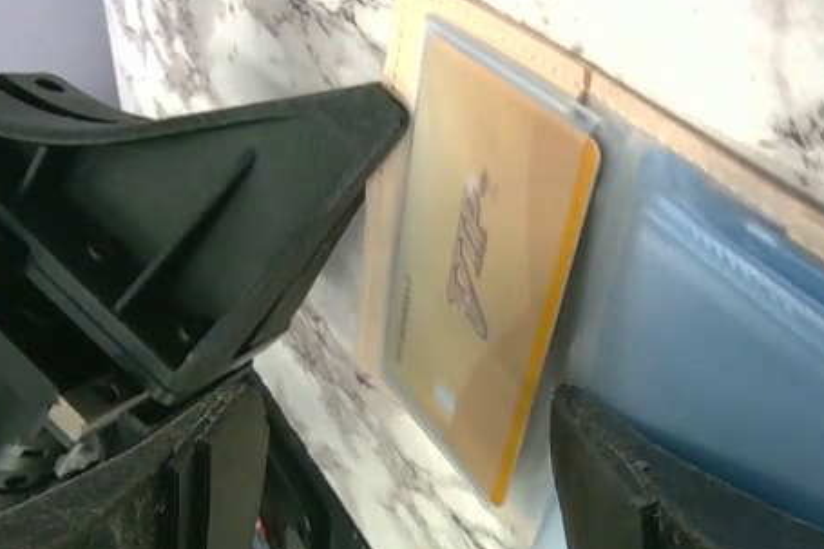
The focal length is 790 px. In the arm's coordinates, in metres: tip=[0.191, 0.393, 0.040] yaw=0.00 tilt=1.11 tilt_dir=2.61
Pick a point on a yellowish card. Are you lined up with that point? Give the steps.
Yellowish card: at (500, 153)
Spot straight below the gripper: (519, 370)
Error right in the image ≈ -0.006 m
Error up in the image ≈ 0.044 m
Image right, in the arm's axes = (cos(yaw), sin(yaw)) = (cos(0.00), sin(0.00)) = (1.000, 0.000)
Image up, in the arm's axes = (-sin(yaw), cos(yaw)) = (0.000, 1.000)
Move = error right * image right + error up * image up = -0.006 * (1.000, 0.000) + 0.044 * (0.000, 1.000) = (-0.006, 0.044) m
Goal = tip + move = (0.191, 0.393) + (-0.006, 0.044) = (0.185, 0.437) m
Length of the move = sqrt((-0.006)^2 + 0.044^2) = 0.044 m
Lined up (within 0.02 m)? 0.044 >= 0.02, so no
